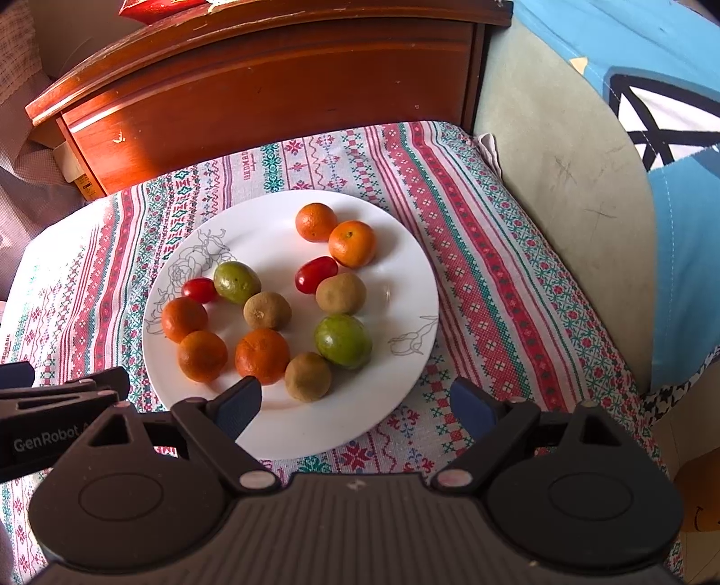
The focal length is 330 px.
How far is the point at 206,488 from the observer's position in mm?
51

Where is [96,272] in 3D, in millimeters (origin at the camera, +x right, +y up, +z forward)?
(-252, 30, 252)

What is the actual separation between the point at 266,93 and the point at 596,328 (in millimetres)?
337

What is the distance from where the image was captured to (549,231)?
0.249 m

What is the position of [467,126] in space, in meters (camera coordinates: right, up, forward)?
(0.128, 0.202, 0.331)

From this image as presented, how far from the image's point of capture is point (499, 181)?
30.4cm

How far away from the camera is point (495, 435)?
7.1 centimetres

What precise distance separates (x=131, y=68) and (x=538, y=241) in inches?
14.87

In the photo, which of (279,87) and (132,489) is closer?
(132,489)

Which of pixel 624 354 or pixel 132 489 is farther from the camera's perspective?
pixel 624 354

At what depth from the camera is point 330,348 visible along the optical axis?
0.179m

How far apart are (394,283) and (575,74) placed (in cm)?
20.7

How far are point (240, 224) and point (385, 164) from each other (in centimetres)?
14.6

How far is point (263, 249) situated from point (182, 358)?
0.346 ft

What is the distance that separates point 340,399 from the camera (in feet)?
0.596

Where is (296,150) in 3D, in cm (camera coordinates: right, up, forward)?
(-5.9, 15.1, 30.4)

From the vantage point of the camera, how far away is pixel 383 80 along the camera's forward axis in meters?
0.270

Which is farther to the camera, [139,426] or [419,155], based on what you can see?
[419,155]

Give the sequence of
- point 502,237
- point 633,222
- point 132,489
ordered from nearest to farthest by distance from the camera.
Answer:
point 132,489 < point 633,222 < point 502,237

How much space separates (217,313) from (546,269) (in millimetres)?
237

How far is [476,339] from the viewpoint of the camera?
20.3cm

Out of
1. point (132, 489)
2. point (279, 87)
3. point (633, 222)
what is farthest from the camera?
point (279, 87)

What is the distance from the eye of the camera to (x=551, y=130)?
0.210m
